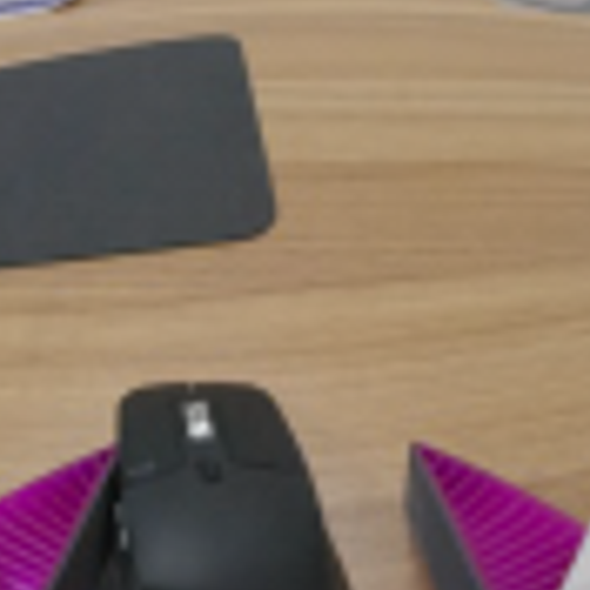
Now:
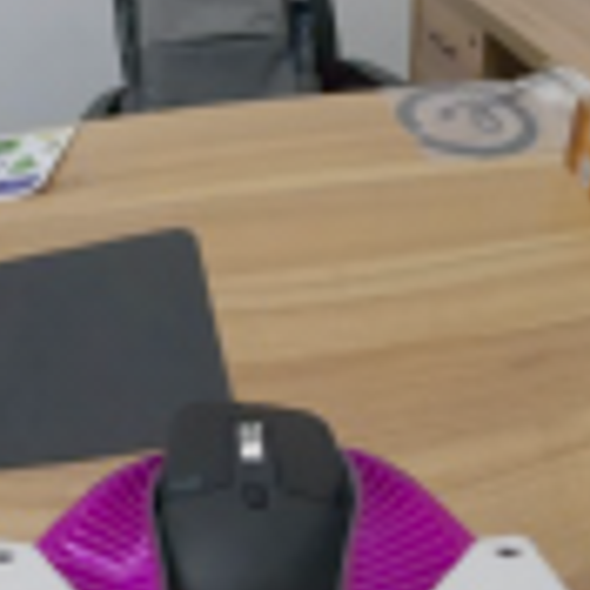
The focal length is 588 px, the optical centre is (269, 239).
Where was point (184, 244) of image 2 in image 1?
[226, 49]
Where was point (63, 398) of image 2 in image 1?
[70, 192]
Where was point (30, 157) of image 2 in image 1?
out of view
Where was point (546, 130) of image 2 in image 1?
out of view
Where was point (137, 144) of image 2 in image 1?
out of view
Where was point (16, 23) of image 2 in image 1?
out of view
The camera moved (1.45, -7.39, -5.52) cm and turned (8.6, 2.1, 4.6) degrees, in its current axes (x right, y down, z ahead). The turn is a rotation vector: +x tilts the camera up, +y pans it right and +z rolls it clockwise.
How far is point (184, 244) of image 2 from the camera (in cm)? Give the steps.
In image 1: (226, 49)
Lens distortion: too large to triangulate
Depth by eye ≈ 47.0 cm
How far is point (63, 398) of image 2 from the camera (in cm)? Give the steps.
In image 1: (70, 192)
Lens distortion: too large to triangulate
Depth by eye ≈ 35.4 cm
